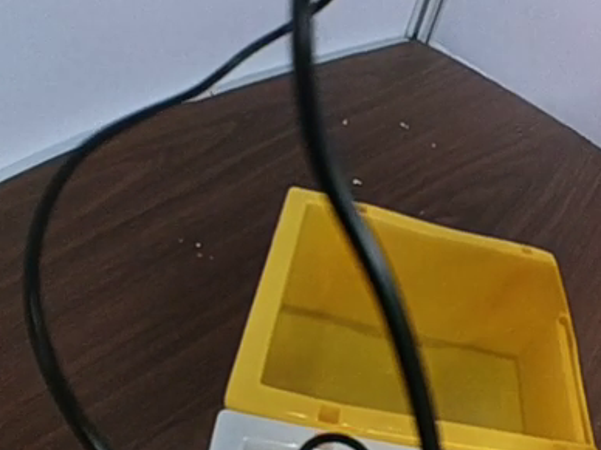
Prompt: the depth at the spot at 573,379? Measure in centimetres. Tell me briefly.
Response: Roughly 22.1 cm.

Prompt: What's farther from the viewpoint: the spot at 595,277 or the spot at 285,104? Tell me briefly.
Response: The spot at 285,104, I'd say.

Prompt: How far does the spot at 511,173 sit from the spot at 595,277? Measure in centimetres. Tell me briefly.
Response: Straight line: 13.0 cm.

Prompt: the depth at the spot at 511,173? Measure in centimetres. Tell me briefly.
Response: I'd say 45.0 cm.

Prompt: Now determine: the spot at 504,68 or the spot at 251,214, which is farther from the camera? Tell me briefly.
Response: Probably the spot at 504,68.

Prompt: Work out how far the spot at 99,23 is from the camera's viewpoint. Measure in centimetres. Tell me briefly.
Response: 36.5 cm.

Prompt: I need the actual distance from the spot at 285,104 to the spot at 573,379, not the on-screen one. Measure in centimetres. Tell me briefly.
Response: Roughly 34.1 cm.

